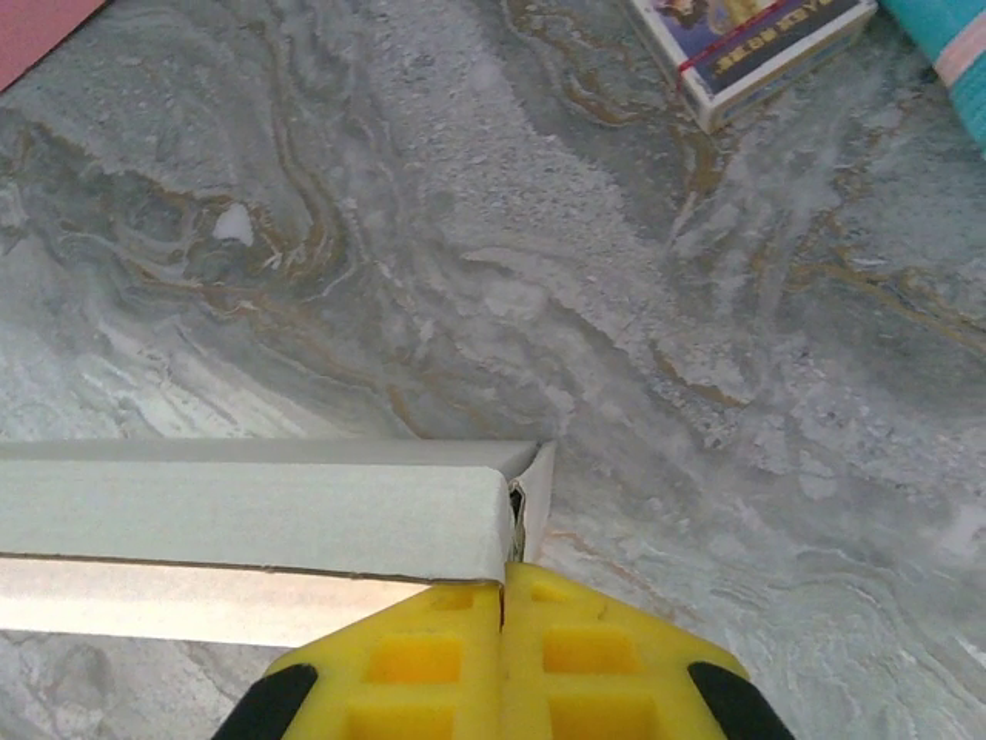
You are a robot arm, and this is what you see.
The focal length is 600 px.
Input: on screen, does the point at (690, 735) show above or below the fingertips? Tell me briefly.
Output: The point at (690, 735) appears below the fingertips in the image.
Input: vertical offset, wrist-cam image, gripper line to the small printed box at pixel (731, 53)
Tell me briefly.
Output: Just 0.083 meters up.
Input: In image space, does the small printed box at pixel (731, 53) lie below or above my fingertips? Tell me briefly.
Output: In the image, the small printed box at pixel (731, 53) is above the fingertips.
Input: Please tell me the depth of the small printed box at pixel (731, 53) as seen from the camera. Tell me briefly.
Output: Approximately 0.201 meters.
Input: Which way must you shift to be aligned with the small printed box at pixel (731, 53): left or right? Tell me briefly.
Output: Easy: right.
